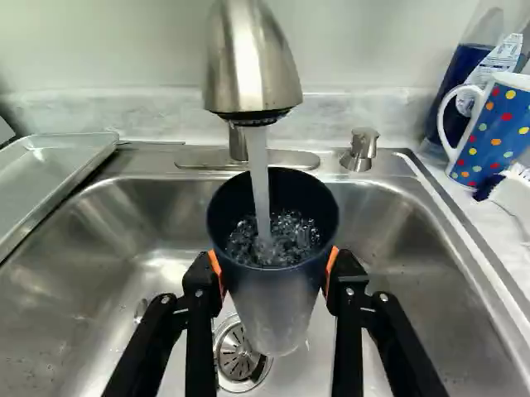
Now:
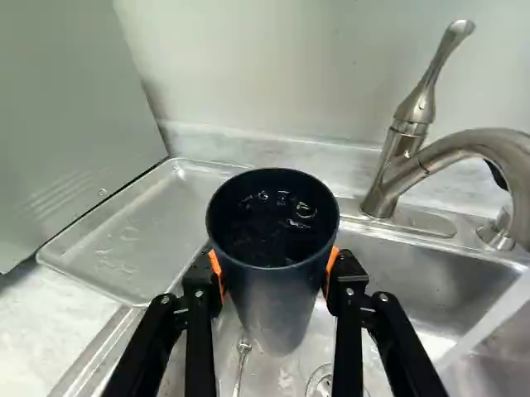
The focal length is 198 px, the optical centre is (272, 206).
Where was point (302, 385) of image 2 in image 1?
hidden
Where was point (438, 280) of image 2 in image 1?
hidden
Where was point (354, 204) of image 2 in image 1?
[226, 153]
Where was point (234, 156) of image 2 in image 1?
[95, 122]
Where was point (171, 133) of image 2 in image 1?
[14, 106]
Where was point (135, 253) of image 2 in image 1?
out of view
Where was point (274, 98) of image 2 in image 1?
[115, 44]
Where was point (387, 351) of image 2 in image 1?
on the gripper
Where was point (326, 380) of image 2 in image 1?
[232, 332]
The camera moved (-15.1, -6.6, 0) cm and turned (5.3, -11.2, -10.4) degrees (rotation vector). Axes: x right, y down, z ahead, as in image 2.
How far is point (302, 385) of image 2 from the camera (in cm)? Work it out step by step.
Same point in image 1: hidden, so can't triangulate
Depth: about 35.6 cm
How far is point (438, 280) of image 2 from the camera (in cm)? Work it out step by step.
Same point in image 1: hidden, so can't triangulate
Depth: about 34.8 cm
